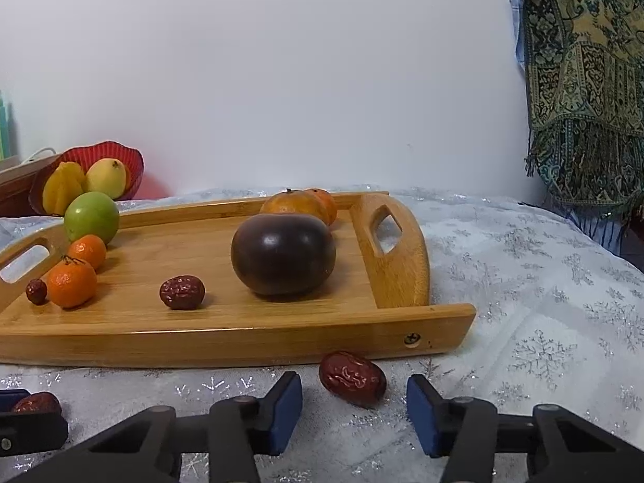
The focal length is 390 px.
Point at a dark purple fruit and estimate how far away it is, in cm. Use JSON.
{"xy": [282, 255], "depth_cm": 21.3}
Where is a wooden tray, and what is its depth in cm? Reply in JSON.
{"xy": [392, 318], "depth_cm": 17.9}
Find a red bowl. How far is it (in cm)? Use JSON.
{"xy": [85, 156], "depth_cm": 59.4}
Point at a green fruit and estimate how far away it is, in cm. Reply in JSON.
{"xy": [91, 214], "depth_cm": 30.0}
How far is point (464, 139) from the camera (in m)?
0.661
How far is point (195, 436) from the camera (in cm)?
8.7
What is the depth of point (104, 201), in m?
0.313
